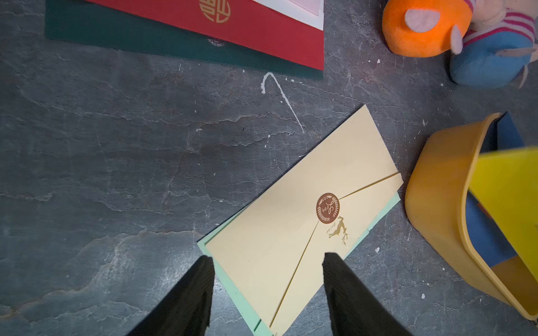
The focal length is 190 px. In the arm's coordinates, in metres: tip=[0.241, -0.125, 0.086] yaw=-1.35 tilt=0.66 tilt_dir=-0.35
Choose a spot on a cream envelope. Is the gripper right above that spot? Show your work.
Cream envelope: pixel (291, 218)
Spot straight below the gripper: (235, 228)
Offset right in the image ≈ 0.055 m
Offset up in the image ≈ 0.003 m
Image right, in the arm's axes = (cos(yaw), sin(yaw)) = (cos(-1.35), sin(-1.35)) = (0.219, -0.976)
Image up, in the arm's axes = (-sin(yaw), cos(yaw)) = (0.976, 0.219)
Move = offset right · image right + offset up · image up = 0.055 · (0.219, -0.976) + 0.003 · (0.976, 0.219) = (0.015, -0.053) m
Goal = tip + move = (0.241, -0.125) + (0.015, -0.053) = (0.256, -0.178) m
Length of the move = √(0.015² + (-0.053)²) = 0.055 m
Lined up (within 0.02 m)? 0.055 ≥ 0.02, so no
